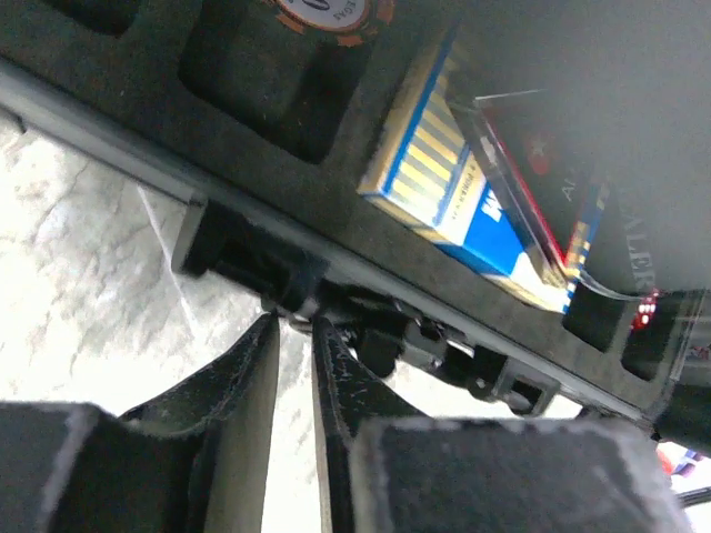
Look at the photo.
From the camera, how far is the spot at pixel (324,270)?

Its depth is about 12.4 cm.

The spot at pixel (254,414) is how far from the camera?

Around 9.0 cm.

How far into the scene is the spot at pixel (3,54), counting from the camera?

It's roughly 7.6 cm from the lens.

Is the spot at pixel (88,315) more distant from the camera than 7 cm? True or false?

True.

